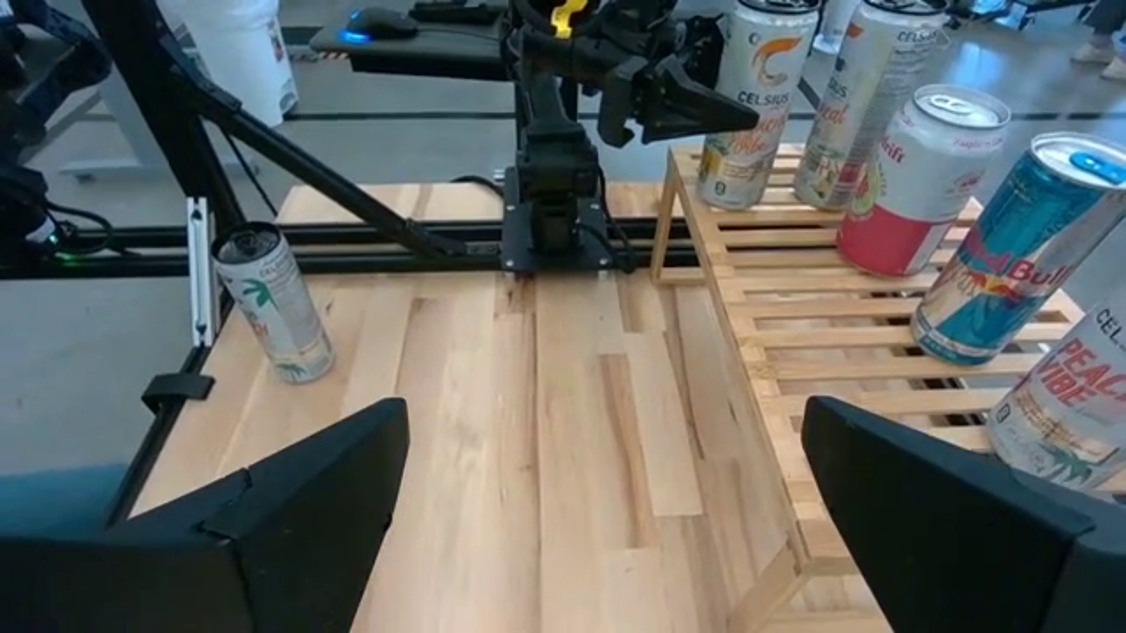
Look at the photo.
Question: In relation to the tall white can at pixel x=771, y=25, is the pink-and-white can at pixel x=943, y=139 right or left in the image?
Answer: Right

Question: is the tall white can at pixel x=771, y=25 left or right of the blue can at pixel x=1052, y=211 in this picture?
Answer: Left

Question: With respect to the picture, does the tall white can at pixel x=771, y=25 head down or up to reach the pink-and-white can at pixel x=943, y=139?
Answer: Down

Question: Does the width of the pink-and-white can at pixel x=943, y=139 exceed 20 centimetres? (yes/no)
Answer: No

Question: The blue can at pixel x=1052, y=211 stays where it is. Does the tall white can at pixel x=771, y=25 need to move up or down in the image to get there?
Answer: Down

